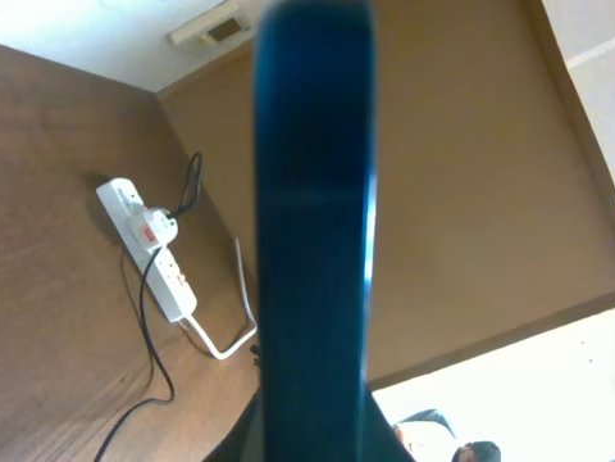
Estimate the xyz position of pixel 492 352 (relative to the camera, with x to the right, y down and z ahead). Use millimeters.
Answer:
(409, 268, 901)

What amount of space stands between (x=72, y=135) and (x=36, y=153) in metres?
0.090

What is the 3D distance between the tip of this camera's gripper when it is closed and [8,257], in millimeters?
391

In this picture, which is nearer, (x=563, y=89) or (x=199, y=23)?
(x=199, y=23)

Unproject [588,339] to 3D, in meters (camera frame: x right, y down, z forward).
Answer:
(1.961, 0.756, 2.803)

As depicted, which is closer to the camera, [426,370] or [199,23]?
[199,23]

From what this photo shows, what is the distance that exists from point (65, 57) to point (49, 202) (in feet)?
0.891

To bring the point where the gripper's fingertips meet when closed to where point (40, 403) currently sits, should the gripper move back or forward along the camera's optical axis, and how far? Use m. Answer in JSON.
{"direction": "forward", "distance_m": 0.246}

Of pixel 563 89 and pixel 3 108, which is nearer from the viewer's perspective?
pixel 3 108

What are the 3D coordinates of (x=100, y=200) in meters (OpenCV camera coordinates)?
(-0.267, -0.039, 0.545)

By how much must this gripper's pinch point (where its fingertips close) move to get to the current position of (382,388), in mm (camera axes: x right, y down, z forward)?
(170, 327, 853)

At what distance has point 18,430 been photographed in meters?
0.316

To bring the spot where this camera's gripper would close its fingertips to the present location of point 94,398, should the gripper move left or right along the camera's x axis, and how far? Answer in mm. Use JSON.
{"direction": "left", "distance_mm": 201}

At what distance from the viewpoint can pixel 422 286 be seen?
90.6 centimetres

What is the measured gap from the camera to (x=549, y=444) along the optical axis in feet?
9.709

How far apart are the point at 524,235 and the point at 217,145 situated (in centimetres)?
69.4

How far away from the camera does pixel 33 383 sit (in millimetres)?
345

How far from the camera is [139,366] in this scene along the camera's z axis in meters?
0.469

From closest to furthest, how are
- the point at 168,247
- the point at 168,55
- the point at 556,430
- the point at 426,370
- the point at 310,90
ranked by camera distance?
the point at 310,90
the point at 168,247
the point at 168,55
the point at 426,370
the point at 556,430

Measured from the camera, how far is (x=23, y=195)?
42.7cm

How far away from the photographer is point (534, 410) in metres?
2.927

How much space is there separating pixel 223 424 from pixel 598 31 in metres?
2.862

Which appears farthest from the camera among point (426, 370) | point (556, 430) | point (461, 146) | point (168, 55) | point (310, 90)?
point (556, 430)

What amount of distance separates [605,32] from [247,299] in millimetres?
2657

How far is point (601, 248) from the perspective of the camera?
85.2cm

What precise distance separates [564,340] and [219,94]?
9.683 feet

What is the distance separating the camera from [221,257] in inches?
32.94
